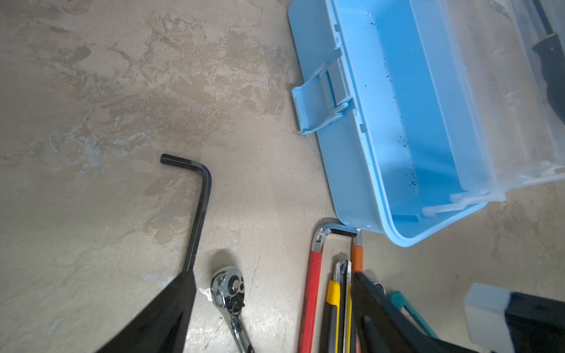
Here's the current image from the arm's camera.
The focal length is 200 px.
Compute the depth of the red-handled ratchet at (230, 285) in camera coordinates. Answer: 6.2 inches
Measure the straight-line distance from the red-handled ratchet at (230, 285) to the surface at (485, 148). Answer: 9.1 inches
How far off is the surface at (365, 170) from whoever took this picture? Answer: 6.2 inches
Could you estimate how far the surface at (422, 283) is from the camera? Answer: 9.9 inches
